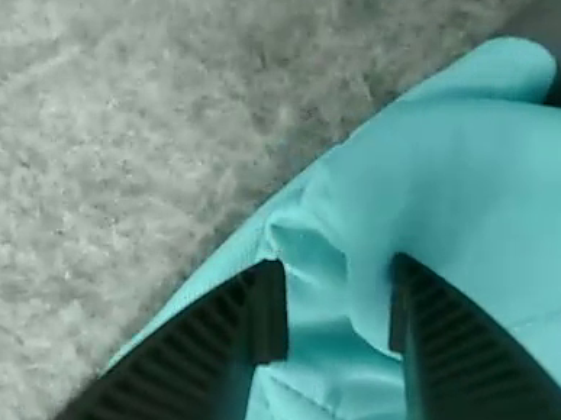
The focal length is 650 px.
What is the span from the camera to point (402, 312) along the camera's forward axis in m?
0.118

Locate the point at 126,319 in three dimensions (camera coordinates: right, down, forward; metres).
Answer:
(-0.038, 0.027, 0.168)

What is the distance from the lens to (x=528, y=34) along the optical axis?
0.383 feet

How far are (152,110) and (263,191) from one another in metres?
0.030

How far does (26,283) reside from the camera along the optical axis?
16.3cm

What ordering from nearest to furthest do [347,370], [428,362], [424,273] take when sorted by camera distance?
1. [428,362]
2. [424,273]
3. [347,370]

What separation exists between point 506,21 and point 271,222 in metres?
0.063

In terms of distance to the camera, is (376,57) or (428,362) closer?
(428,362)

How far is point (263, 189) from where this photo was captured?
14.6cm

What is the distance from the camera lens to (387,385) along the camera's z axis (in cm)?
15.0

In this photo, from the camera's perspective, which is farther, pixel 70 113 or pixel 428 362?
pixel 70 113

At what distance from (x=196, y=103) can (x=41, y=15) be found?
1.32 inches

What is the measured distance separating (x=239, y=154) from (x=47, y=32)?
45mm

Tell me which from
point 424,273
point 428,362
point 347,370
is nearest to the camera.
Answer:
point 428,362

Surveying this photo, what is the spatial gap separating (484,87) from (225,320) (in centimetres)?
6.3

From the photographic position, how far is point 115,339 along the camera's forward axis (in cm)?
17.1

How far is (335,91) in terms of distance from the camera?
0.134 meters

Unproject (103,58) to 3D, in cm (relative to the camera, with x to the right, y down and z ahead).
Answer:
(-3.5, -3.0, 13.3)

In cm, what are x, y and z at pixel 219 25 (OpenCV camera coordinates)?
(-1.2, -3.6, 12.8)

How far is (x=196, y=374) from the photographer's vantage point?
10.1 centimetres

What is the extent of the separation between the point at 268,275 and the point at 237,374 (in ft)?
0.076

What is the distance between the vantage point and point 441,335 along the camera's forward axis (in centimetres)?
10.6
